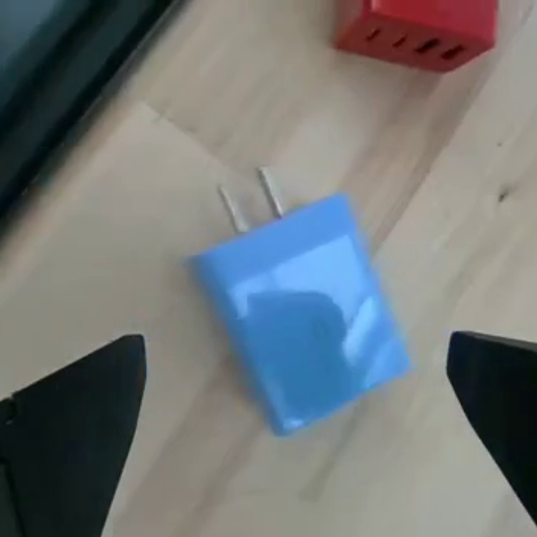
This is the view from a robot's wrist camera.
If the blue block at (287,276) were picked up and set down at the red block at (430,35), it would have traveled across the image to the right.
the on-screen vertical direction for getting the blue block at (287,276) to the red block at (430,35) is up
